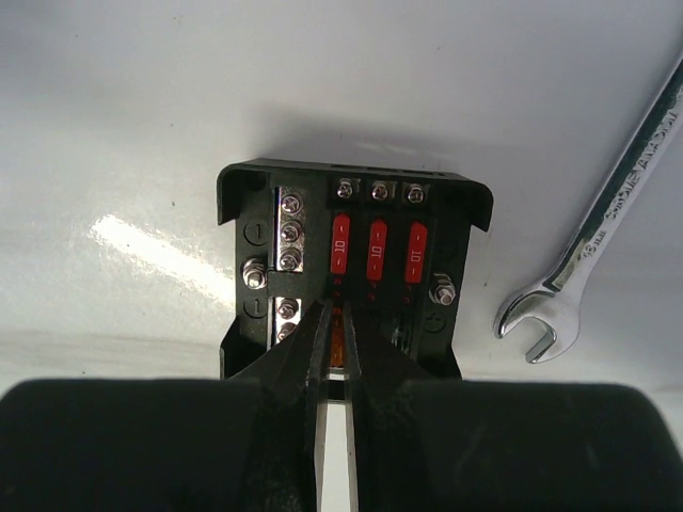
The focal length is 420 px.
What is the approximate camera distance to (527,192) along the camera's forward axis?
163 millimetres

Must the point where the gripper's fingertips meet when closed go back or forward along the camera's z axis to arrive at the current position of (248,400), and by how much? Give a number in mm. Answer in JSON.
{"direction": "back", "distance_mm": 116}

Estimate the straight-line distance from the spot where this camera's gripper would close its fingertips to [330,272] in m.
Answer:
0.014

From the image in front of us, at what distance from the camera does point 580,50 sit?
0.483 ft

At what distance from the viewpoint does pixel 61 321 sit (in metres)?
0.188

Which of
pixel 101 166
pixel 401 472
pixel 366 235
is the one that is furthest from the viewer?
pixel 101 166

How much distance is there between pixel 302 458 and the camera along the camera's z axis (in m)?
0.056

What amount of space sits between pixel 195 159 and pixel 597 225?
0.524 ft

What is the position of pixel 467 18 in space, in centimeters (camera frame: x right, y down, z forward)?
(4.3, -8.4, 14.6)

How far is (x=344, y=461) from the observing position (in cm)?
20.5

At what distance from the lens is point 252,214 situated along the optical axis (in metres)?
0.144

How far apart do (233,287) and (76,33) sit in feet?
0.365

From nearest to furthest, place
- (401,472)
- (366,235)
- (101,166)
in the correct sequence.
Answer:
(401,472) < (366,235) < (101,166)

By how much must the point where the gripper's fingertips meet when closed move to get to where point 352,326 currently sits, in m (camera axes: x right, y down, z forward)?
(0.008, 0.000, -0.036)

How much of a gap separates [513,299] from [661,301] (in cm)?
6.2

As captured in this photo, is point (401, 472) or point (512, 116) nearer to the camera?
point (401, 472)

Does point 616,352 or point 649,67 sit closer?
point 649,67

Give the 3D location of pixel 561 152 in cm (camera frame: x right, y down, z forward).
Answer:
(8.2, -4.1, 15.8)

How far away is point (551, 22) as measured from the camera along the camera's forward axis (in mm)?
145

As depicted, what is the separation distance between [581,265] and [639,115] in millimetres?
59

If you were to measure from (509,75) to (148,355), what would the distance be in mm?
191

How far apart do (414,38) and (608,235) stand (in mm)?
106

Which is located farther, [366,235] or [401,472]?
[366,235]

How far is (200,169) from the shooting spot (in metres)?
0.165

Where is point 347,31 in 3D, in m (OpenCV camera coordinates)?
(0.001, -0.081, 0.149)

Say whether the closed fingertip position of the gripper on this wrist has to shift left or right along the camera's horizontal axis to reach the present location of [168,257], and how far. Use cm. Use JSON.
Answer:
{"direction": "left", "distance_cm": 6.9}

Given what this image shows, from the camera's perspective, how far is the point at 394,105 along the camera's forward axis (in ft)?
0.510
